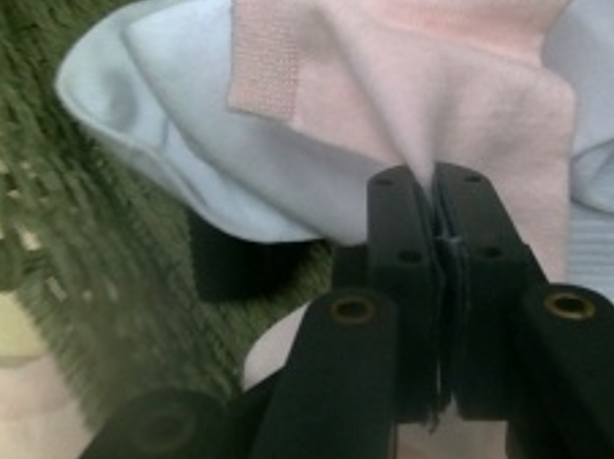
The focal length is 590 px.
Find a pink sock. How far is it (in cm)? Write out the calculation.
Location: (408, 28)
Edges: (233, 63), (569, 85)
Size in the image = sqrt((569 - 233)^2 + (85 - 63)^2) = 337 px
True size ≈ 7.1 cm
Distance = focal length * true size / size in the image = 590 * 7.1 / 337 = 12.4 cm
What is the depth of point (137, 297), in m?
0.17
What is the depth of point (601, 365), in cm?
6.1
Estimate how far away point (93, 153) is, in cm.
20.7
